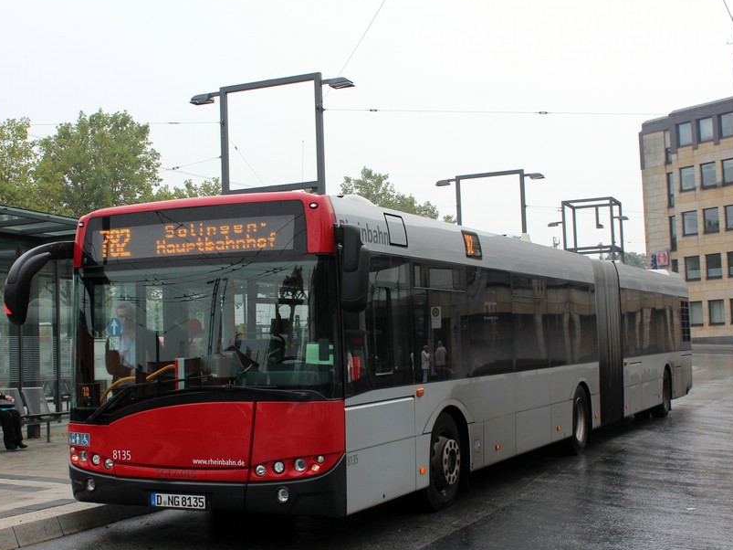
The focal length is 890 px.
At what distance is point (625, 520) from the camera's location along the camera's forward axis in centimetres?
844

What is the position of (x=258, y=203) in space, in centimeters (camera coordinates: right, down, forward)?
(-88, -59, 732)

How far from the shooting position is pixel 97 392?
752 centimetres

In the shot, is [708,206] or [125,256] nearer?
[125,256]

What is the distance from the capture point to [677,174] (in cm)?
7227

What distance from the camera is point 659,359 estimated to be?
59.3 ft

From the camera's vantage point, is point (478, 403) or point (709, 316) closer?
point (478, 403)

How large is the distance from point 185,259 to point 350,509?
2.44 metres

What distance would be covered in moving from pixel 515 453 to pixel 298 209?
5013mm

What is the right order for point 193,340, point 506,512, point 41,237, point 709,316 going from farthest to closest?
1. point 709,316
2. point 41,237
3. point 506,512
4. point 193,340

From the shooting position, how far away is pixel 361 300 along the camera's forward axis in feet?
22.1

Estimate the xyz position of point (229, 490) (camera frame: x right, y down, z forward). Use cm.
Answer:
(-107, 168, 694)

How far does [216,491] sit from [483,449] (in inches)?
150

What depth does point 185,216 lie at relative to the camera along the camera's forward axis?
7507 mm

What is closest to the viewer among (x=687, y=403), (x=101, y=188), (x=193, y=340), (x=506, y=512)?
(x=193, y=340)

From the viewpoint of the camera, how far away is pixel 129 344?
7.35 metres

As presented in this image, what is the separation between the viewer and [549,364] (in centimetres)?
1223

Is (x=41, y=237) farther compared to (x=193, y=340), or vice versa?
(x=41, y=237)

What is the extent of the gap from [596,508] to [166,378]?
180 inches

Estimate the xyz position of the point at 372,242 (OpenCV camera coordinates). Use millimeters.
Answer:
(55, -285, 7891)

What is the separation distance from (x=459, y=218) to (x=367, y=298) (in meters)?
21.6

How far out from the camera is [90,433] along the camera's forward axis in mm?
7533

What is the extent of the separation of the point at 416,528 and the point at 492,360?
277 cm
